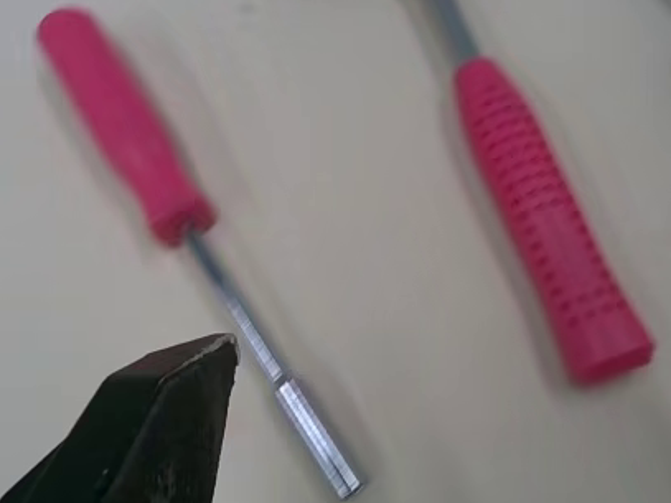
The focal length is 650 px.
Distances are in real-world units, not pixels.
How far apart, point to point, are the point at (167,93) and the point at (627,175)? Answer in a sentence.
distance from the point at (167,93) to the point at (627,175) is roughly 151 mm

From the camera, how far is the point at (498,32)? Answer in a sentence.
The z-distance from the camera to the point at (498,32) is 222 mm.

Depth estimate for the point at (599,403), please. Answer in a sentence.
The photo places the point at (599,403) at a depth of 165 mm.

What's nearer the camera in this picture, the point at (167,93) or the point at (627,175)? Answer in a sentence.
Comparing how far the point at (167,93) and the point at (627,175) are from the camera, the nearer is the point at (627,175).

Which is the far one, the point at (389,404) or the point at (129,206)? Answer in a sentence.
For the point at (389,404) versus the point at (129,206), the deeper object is the point at (129,206).

